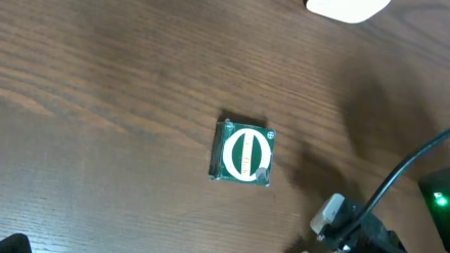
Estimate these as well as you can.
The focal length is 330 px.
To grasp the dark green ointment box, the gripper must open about 66 mm.
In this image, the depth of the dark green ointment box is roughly 360 mm.
